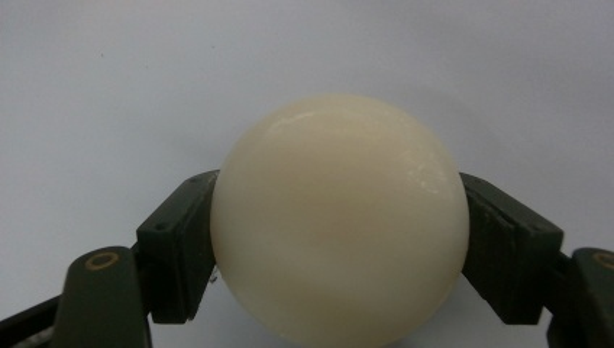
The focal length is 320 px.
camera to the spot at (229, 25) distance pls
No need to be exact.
11 cm.
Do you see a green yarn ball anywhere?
No.
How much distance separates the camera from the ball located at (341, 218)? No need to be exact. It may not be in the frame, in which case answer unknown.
7 cm.
